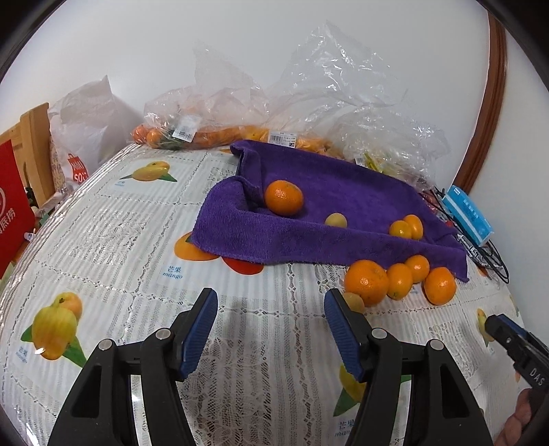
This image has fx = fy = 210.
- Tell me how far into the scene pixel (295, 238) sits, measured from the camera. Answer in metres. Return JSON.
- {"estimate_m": 0.176}
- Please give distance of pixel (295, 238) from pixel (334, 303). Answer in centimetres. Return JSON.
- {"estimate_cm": 8.4}
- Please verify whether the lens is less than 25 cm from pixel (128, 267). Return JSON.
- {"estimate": true}
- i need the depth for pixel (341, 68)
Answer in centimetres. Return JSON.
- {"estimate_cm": 20.1}
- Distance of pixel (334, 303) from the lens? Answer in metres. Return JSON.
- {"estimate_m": 0.100}
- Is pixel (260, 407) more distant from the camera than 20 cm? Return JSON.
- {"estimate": false}
